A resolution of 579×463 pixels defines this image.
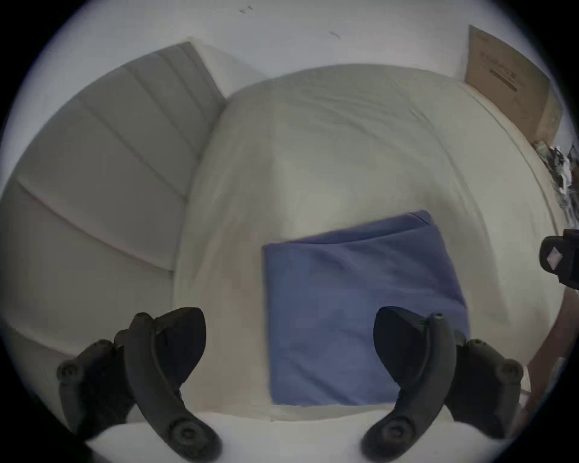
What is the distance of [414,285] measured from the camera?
0.16 metres

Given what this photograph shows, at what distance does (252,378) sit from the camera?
16.9 centimetres

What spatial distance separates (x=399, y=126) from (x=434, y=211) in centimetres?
20.8

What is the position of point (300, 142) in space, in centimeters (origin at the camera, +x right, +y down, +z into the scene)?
(2.1, -17.7, 30.6)

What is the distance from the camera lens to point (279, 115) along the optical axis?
0.38m

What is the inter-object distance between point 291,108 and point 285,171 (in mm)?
248

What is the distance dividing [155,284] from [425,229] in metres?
0.40

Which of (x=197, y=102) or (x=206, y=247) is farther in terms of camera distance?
(x=197, y=102)

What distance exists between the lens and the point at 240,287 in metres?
0.22

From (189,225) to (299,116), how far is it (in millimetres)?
348

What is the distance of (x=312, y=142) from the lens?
0.973 ft

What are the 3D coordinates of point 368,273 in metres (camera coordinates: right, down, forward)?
(0.092, 0.048, 0.183)

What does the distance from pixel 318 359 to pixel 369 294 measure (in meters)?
0.10

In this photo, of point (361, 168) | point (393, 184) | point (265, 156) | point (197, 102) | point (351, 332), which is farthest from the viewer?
point (197, 102)

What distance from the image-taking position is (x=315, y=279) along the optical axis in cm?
19.9

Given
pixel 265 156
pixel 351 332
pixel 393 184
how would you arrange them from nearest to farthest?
1. pixel 351 332
2. pixel 393 184
3. pixel 265 156

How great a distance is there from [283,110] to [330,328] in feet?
1.62

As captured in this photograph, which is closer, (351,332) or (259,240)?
(351,332)

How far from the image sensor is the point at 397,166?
0.749ft

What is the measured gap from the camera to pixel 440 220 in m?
0.18

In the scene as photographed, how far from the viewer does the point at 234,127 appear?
41.8cm

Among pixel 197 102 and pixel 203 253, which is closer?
pixel 203 253

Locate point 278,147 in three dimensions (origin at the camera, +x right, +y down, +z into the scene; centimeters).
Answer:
(-2.3, -17.1, 31.7)
